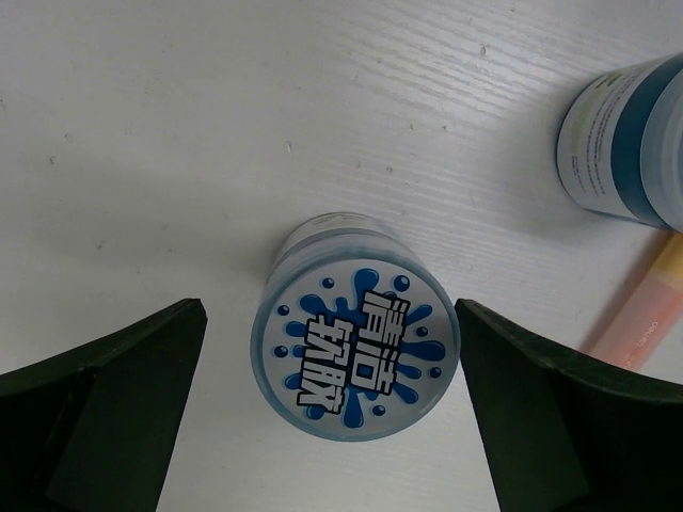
Estimate the left/right move needed to align the gripper with the roll at (x=354, y=357). I need it in centimetres. Number only. Count right as positive. -> 0.9
